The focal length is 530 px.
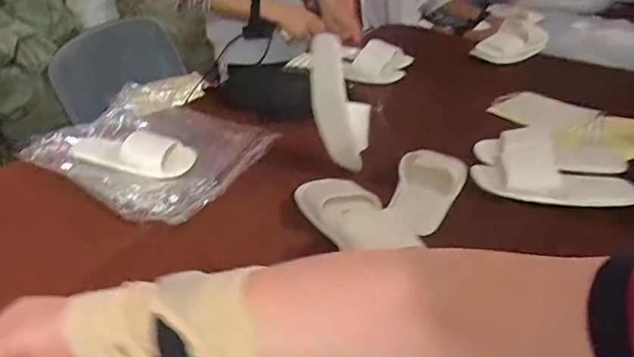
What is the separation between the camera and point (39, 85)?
212.9 centimetres

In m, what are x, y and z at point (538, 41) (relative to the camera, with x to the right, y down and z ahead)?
(0.676, -0.417, 1.606)

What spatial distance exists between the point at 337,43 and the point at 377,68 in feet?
1.575

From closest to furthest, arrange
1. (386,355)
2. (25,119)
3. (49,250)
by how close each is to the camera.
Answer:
(386,355) < (49,250) < (25,119)

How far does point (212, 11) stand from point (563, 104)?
854mm

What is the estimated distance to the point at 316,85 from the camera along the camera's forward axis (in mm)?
880

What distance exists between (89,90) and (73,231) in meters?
1.121

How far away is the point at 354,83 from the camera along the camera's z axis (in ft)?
4.415

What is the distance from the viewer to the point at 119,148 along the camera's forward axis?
36.54 inches

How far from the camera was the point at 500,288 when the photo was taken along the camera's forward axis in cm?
29.6

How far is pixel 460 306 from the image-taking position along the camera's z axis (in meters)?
0.302

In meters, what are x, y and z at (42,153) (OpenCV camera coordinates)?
(-0.492, -0.045, 0.942)

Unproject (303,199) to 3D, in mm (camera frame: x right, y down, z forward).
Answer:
(-20, 32, 813)

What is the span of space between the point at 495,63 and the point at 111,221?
1132 millimetres

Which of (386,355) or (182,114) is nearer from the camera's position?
(386,355)

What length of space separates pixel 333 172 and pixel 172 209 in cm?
29.6

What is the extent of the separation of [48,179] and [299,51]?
679mm

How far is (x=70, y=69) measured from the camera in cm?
168.9

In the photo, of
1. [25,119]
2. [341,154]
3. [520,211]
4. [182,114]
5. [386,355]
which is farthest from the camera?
[25,119]

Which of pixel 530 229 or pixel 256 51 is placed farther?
pixel 256 51

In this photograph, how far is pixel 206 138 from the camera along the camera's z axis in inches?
39.81

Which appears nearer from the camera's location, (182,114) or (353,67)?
(182,114)

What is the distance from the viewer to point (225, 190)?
32.87 inches
